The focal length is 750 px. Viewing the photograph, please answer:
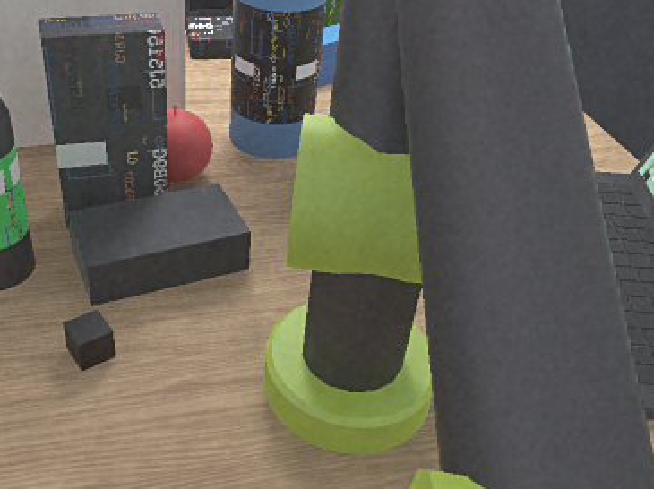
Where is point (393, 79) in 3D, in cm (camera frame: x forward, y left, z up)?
(39.2, -3.3, 8.6)

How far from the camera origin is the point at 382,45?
0.392m

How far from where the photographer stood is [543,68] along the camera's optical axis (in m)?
0.286

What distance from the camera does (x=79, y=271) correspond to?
0.598 meters

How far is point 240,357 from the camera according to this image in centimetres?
54.8

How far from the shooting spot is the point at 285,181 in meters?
0.733

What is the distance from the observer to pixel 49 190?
0.682m

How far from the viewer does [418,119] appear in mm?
301

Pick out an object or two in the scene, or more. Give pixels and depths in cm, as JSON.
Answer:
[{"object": "cube", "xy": [90, 339], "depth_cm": 51.0}, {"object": "box", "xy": [108, 106], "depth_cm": 58.4}]

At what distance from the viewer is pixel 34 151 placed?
731mm
